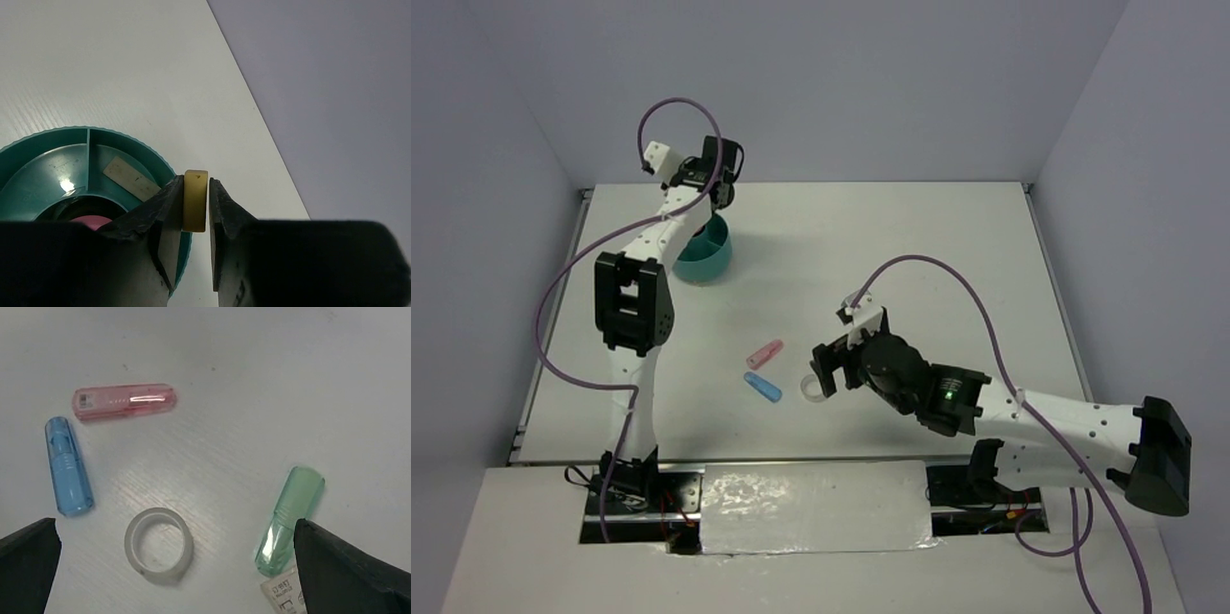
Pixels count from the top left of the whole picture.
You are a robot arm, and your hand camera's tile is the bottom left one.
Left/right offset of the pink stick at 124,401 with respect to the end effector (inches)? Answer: 2.0 inches left
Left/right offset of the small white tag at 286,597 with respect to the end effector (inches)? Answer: 2.8 inches right
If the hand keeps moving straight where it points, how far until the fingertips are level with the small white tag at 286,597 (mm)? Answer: about 37 millimeters
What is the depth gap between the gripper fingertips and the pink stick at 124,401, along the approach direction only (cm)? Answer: about 18.4 centimeters
